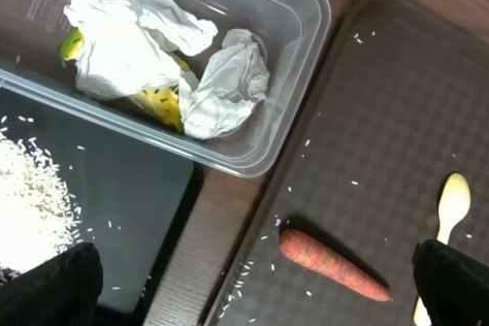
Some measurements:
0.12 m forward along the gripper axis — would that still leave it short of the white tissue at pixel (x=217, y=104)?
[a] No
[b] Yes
b
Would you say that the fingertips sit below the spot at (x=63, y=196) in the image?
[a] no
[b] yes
b
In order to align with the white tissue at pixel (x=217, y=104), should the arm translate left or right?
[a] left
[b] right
a
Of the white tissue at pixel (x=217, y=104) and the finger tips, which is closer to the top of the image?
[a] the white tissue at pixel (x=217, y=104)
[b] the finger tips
a
